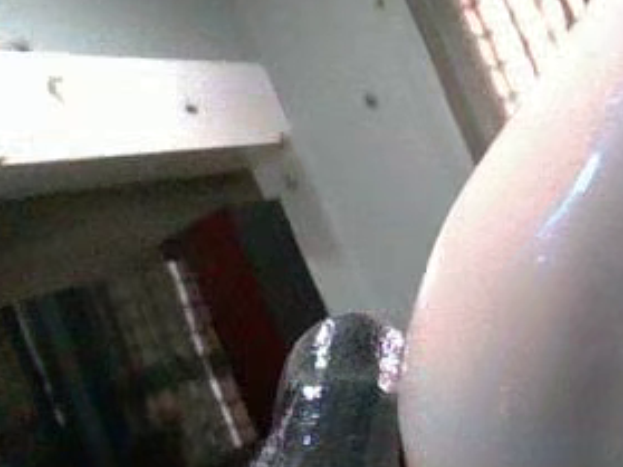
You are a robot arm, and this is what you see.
Query: For this image, determine the depth of the surface at (487, 450).
[A] 65 millimeters
[B] 33 millimeters
Result: [A] 65 millimeters
Query: Can you tell how far the surface at (394, 445) is from the camera?
[A] 127 millimeters
[B] 71 millimeters
Result: [B] 71 millimeters
Query: how about the surface at (610, 18), is it farther than 30 millimeters from the camera
[A] No
[B] Yes
Result: [B] Yes
